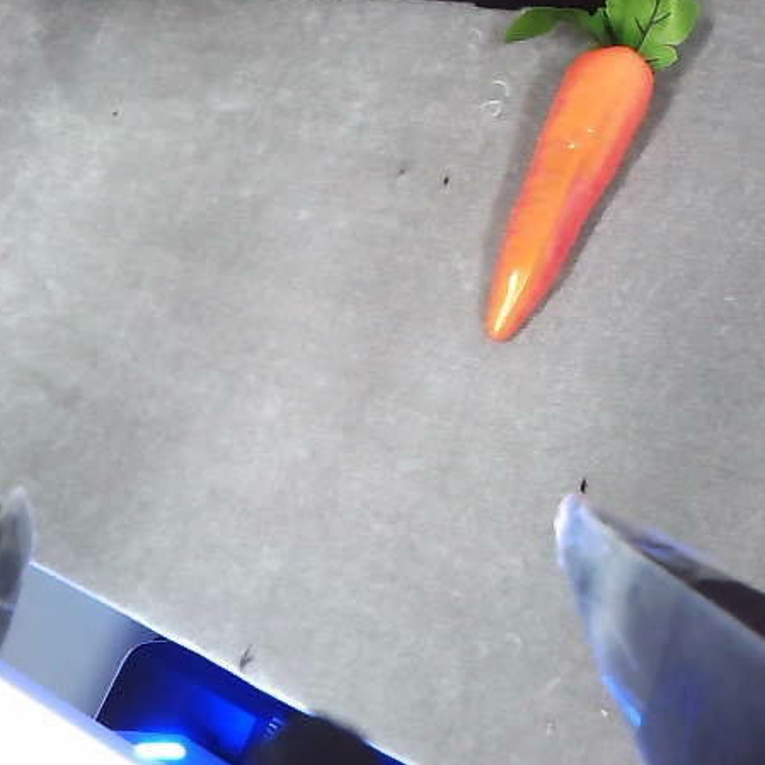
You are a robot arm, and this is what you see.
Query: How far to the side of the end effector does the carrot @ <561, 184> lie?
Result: Right 0.114 meters
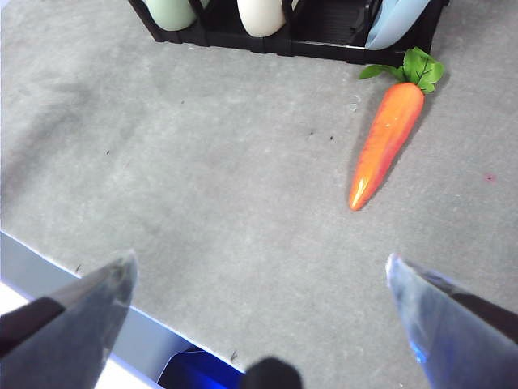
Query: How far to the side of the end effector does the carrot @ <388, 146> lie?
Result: Right 0.120 meters
